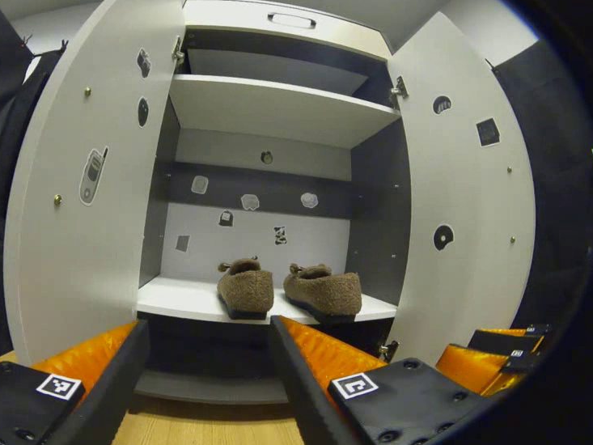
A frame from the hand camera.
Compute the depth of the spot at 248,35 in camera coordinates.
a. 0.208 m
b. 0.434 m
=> b
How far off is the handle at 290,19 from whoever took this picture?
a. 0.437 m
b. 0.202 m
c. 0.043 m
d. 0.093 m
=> a
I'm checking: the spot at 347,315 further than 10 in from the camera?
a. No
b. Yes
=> b
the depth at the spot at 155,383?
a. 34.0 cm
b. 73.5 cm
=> a
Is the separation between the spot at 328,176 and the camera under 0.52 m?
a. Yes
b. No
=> b
